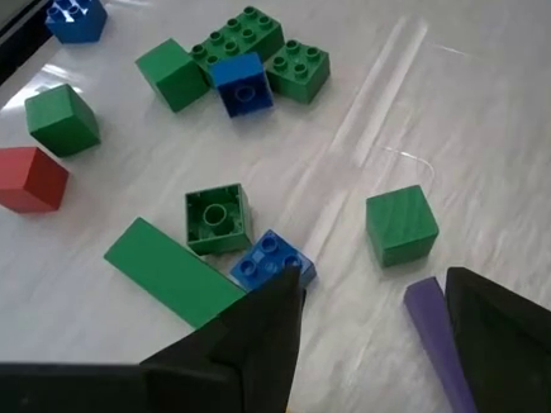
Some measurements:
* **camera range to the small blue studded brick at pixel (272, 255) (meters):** 0.215
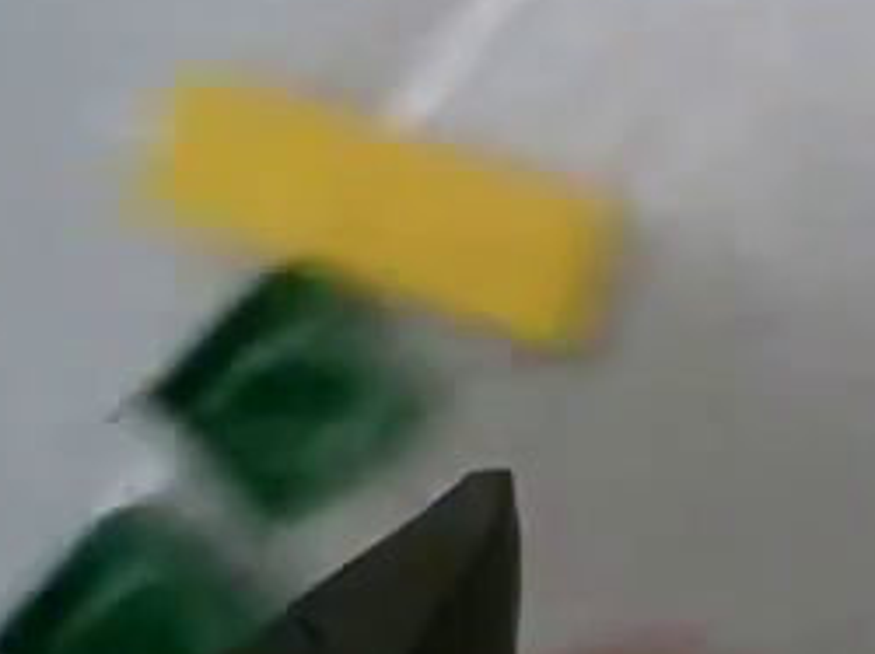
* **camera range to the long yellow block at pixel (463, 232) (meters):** 0.183
